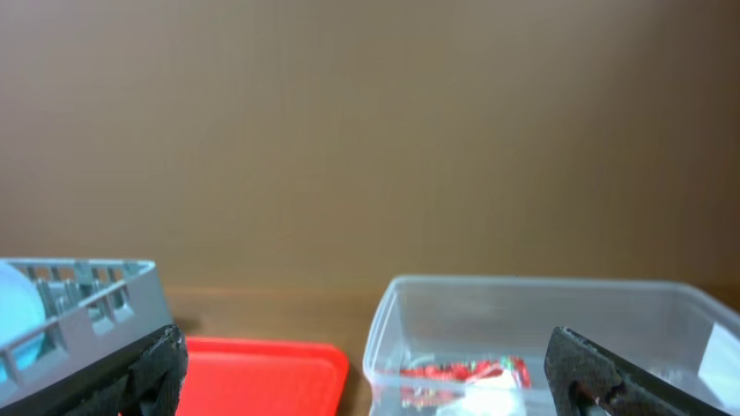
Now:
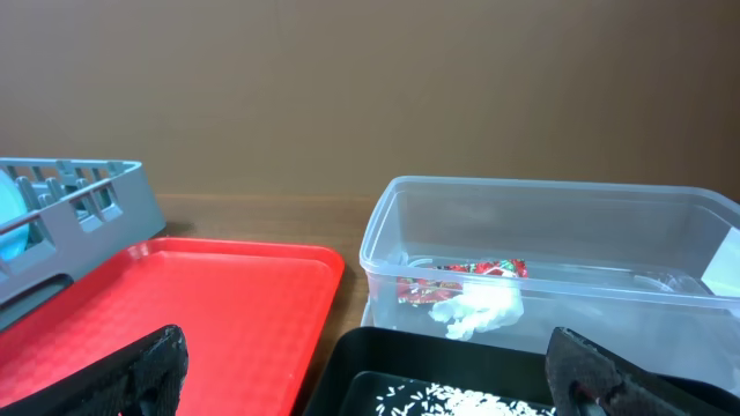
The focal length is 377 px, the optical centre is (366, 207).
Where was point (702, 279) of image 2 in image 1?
[699, 373]
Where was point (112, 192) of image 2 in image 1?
[126, 293]
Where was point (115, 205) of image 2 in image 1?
[127, 306]
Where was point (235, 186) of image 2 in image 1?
[241, 281]
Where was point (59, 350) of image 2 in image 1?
out of view
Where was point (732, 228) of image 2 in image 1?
[715, 323]
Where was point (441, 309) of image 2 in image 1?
[444, 414]
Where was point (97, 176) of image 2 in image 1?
[112, 276]
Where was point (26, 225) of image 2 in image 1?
[42, 333]
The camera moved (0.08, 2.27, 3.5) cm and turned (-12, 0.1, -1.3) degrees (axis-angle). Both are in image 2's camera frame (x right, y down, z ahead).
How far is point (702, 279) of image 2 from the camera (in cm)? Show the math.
Match in image 1: (699, 373)
Lens distortion: small
Without the rotation = (699, 373) rotated by (12, -0.1, 1.3) degrees = (673, 292)
Parallax in x = 673 − 702 = -29 px
Pixels from centre = 673 − 366 = 307 px
Depth = (focal length × move right − pixels from centre × move ahead) / parallax = (377 × 0.08 − 307 × 3.5) / (-29) = (30.16 − 1074.5) / (-29) = -1044.34 / (-29) = 36.0 cm
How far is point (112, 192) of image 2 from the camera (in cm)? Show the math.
Match in image 1: (126, 293)
Lens distortion: small
Without the rotation = (126, 293) rotated by (12, -0.1, 1.3) degrees = (130, 207)
Parallax in x = 130 − 112 = 18 px
Pixels from centre = 130 − 366 = -236 px
Depth = (focal length × move right − pixels from centre × move ahead) / parallax = (377 × 0.08 − (-236) × 3.5) / 18 = (30.16 − (-826)) / 18 = 856.16 / 18 = 47.6 cm
